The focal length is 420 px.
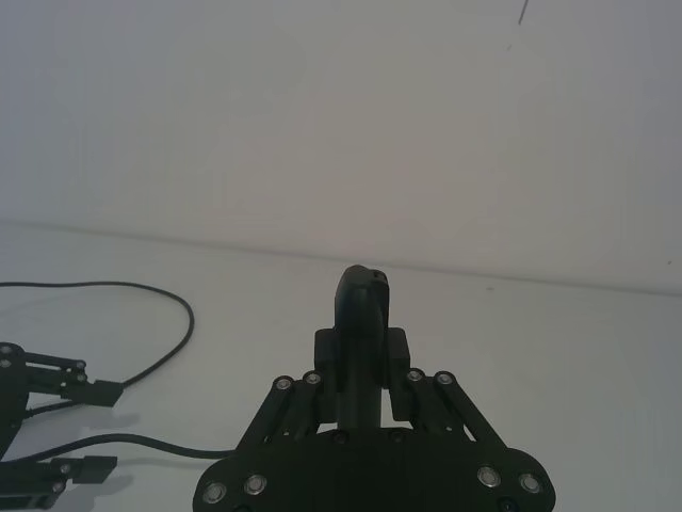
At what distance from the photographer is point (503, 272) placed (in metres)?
0.57

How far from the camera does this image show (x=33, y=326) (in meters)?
0.43

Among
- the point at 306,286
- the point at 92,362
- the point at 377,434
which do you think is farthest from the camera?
the point at 306,286

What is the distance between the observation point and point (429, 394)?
0.14 metres

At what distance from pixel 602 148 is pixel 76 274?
2.125 feet

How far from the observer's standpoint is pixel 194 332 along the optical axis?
17.20 inches

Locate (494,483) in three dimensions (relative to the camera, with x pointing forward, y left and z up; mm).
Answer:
(96, -36, -53)

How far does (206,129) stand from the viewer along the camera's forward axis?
1.790 feet

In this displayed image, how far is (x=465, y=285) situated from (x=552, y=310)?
10.3 cm

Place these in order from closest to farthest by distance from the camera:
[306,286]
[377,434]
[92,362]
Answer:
[377,434] → [92,362] → [306,286]

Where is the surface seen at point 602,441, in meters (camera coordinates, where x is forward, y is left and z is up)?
(0.334, -0.212, -0.149)

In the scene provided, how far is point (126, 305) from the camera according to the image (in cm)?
46.9

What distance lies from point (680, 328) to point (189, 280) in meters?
0.57

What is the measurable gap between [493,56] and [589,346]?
325mm

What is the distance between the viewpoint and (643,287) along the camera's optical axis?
545 millimetres

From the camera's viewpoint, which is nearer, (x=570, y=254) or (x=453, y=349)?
(x=453, y=349)

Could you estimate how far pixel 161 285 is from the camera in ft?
1.66

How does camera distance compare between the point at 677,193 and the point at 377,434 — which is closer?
the point at 377,434

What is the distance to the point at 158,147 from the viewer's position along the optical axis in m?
0.57

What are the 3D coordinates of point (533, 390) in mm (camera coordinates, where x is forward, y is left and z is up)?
(378, -176, -122)

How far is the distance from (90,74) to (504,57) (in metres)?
0.50

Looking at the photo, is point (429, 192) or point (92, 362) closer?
point (92, 362)

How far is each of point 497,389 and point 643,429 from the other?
0.379 feet
